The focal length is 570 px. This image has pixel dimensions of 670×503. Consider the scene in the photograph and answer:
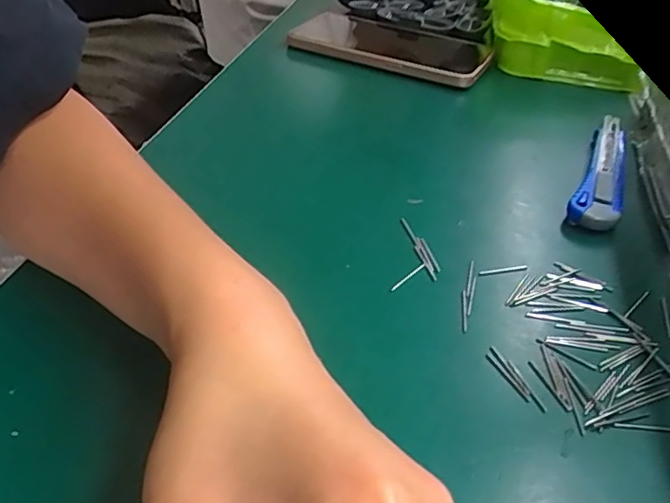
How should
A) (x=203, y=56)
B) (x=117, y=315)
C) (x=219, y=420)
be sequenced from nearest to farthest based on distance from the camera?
(x=219, y=420), (x=117, y=315), (x=203, y=56)

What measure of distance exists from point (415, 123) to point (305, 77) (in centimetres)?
10.2

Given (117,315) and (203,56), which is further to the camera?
(203,56)

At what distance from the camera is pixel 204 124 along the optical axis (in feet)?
2.164

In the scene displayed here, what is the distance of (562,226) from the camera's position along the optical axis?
0.983 ft

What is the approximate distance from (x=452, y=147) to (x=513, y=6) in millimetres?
111

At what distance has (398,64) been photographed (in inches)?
16.79

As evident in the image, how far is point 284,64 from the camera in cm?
48.2

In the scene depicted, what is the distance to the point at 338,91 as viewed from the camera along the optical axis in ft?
1.539

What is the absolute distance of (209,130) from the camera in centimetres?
65.9

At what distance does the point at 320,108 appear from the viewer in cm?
50.8

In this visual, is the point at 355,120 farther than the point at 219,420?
Yes

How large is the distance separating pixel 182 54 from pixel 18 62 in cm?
94.1

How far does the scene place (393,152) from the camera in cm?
50.5

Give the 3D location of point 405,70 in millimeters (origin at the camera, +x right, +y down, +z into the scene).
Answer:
(52, -136, 424)

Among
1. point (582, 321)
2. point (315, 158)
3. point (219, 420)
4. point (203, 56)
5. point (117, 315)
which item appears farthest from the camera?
point (203, 56)

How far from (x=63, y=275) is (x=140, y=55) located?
38.61 inches

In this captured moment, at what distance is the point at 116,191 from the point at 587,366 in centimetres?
19.6

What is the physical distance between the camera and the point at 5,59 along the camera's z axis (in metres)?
0.215

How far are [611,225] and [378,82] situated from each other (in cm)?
21.1

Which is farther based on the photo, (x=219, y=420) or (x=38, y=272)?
(x=38, y=272)

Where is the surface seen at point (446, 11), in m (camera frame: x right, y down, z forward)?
(0.099, -0.213, 0.504)

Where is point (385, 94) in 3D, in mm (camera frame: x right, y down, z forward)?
(39, -121, 438)
